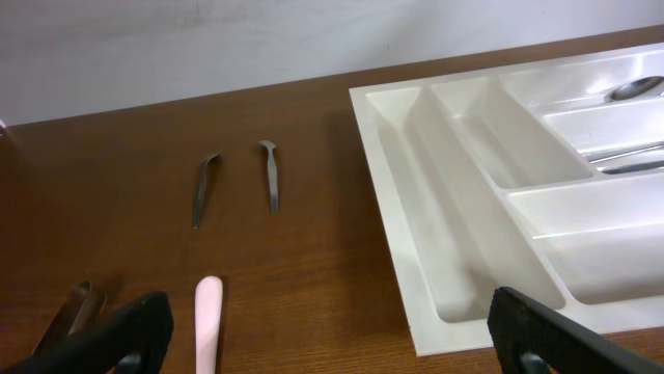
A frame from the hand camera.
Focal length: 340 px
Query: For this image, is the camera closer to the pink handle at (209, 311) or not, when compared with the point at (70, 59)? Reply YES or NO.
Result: YES
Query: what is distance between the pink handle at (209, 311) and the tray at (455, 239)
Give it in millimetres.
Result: 212 mm
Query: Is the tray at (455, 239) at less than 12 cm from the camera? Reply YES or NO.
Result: NO
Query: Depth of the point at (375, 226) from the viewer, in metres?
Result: 0.313 m
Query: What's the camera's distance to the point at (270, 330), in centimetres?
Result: 24.8 cm
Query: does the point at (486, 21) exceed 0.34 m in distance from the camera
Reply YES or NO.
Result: YES
